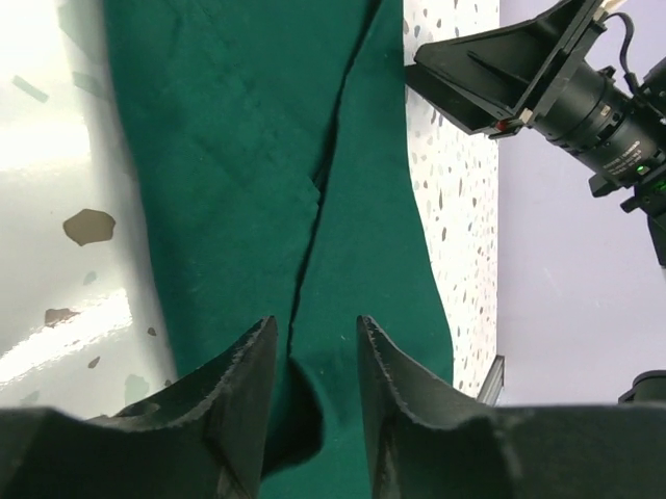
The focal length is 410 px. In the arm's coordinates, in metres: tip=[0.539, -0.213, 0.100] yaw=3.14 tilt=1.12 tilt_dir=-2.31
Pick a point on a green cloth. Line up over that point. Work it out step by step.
Green cloth: at (261, 156)
Where the gripper would land: (213, 298)
Gap right in the image ≈ 0.033 m
Gap up in the image ≈ 0.066 m
Image right, in the arm's axes = (cos(yaw), sin(yaw)) = (cos(3.14), sin(3.14)) = (-1.000, 0.002)
Image up, in the arm's axes = (-sin(yaw), cos(yaw)) = (-0.002, -1.000)
Move = gap right · image right + gap up · image up = 0.033 · (-1.000, 0.002) + 0.066 · (-0.002, -1.000) = (-0.033, -0.066) m
New position = tip + move = (0.539, -0.213) + (-0.033, -0.066) = (0.506, -0.279) m
Distance to move = √((-0.033)² + (-0.066)²) = 0.074 m
Lined up already (within 0.02 m)? 0.074 ≥ 0.02, so no
